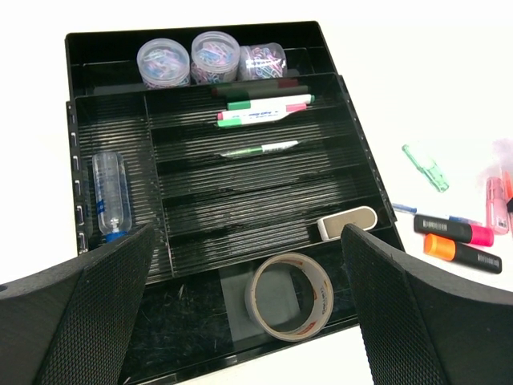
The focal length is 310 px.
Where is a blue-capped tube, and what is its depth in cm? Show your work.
Position in the image: (111, 196)
Opposite edges: (96, 197), (127, 194)
Apparent span = √((127 - 96)² + (197 - 194)²) = 31 px
True span ≈ 3.1 cm
Distance = focal length × true span / apparent span = 310 × 3.1 / 31 = 31.0 cm
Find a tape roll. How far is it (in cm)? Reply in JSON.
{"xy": [290, 297], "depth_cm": 35.2}
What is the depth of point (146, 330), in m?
0.314
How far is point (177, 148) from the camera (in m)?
0.383
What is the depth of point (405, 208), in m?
0.413
